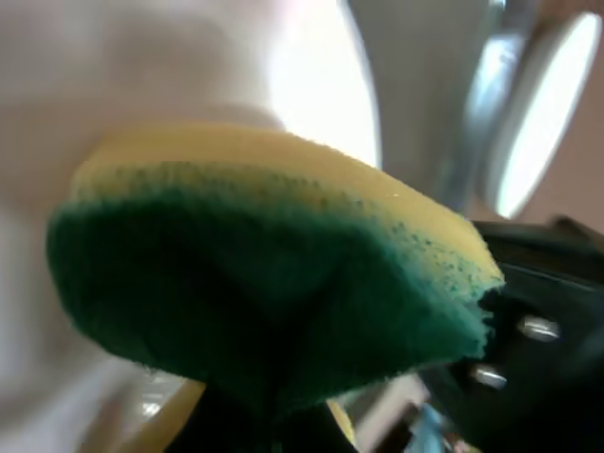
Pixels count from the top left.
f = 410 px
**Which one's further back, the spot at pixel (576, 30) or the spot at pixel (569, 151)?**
the spot at pixel (569, 151)

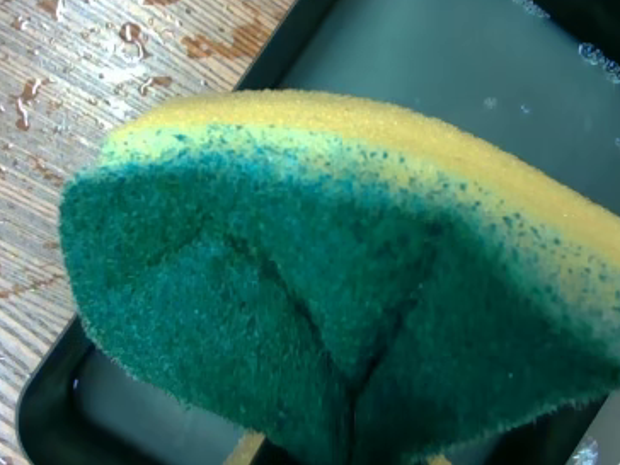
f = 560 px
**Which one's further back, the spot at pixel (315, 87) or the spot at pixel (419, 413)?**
the spot at pixel (315, 87)

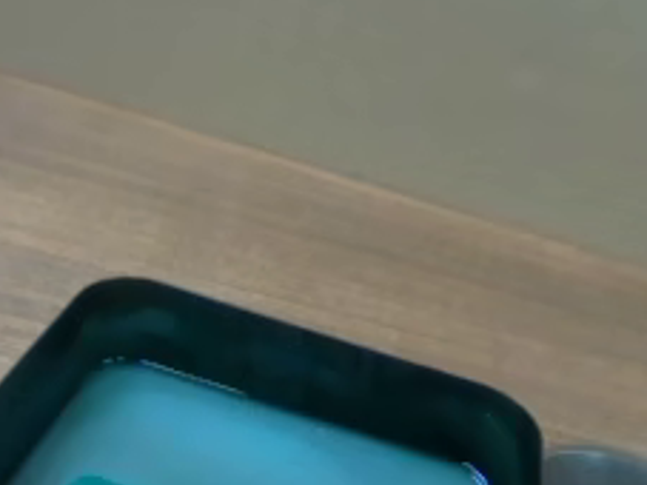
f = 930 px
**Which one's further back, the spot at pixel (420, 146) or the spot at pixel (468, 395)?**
the spot at pixel (420, 146)

